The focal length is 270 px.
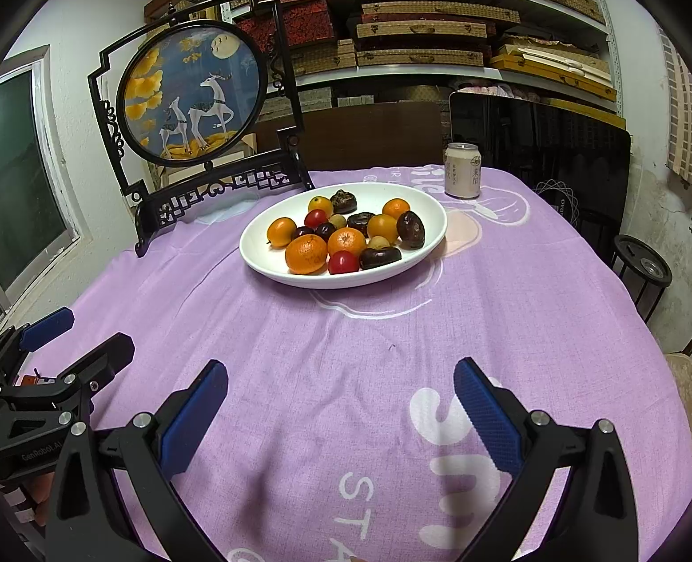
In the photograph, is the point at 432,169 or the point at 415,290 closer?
the point at 415,290

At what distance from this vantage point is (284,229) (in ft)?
1.090

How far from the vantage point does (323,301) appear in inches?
10.40

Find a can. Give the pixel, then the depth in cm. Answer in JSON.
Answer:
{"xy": [462, 170], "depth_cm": 39.2}

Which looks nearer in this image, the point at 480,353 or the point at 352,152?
the point at 480,353

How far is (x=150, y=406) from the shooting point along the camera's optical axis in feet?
0.580

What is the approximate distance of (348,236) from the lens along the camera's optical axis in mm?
272

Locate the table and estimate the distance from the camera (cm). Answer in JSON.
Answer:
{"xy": [546, 314], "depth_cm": 20.0}

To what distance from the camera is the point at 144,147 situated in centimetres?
37.8

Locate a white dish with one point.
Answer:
[267,260]

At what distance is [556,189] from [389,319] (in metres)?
1.159

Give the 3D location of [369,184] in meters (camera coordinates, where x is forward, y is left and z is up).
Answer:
(0.419, -0.038, 0.155)

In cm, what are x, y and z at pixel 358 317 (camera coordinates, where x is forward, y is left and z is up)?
(24.0, -1.1, -3.2)

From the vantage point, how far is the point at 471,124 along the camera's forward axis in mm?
836

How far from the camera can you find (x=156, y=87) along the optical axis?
0.316 m

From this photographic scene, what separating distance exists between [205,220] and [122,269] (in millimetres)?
208

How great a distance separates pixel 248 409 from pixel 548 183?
50.08 inches

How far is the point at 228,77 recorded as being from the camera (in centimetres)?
36.6

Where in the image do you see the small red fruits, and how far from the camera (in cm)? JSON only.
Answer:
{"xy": [343, 263], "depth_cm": 24.3}

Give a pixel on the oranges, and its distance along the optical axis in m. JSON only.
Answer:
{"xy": [305, 255], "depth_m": 0.271}

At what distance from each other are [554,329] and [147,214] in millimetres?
691

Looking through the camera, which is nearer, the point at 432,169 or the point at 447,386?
the point at 447,386
